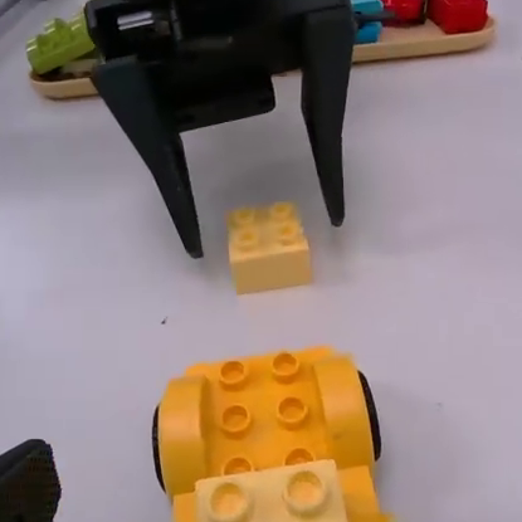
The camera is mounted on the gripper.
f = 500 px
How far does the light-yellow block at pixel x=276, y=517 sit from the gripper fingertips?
The gap from the gripper tips to the light-yellow block at pixel x=276, y=517 is around 0.016 metres.
